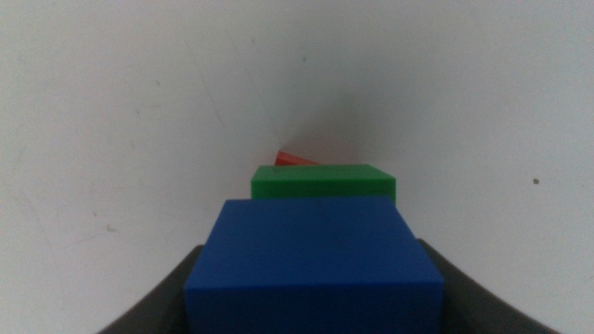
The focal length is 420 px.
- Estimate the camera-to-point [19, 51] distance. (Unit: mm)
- 229 mm
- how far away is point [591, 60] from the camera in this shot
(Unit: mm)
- 235 mm
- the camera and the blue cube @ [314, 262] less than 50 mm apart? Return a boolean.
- False
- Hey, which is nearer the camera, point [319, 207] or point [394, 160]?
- Point [319, 207]
